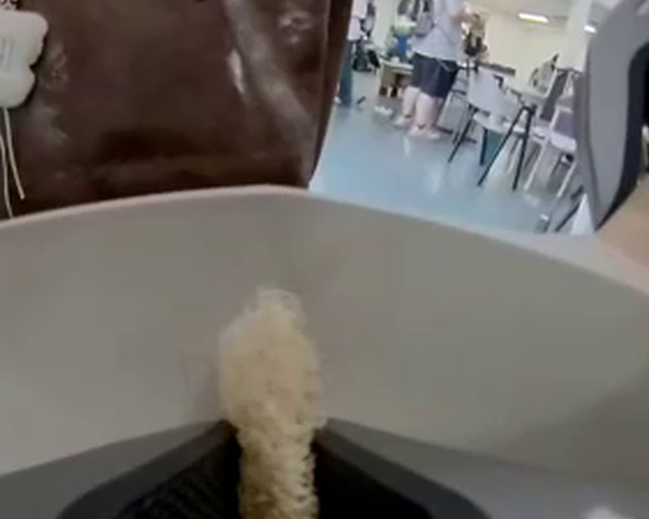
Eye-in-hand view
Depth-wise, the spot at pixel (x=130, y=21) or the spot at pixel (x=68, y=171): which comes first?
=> the spot at pixel (x=130, y=21)
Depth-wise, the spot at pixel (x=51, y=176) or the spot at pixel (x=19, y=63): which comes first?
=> the spot at pixel (x=19, y=63)
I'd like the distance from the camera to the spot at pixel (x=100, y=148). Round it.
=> 9 inches
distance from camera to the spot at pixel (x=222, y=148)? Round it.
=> 11 inches
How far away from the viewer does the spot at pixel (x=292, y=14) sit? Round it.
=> 10 inches
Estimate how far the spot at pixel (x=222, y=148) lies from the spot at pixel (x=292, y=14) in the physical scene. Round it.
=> 5 inches
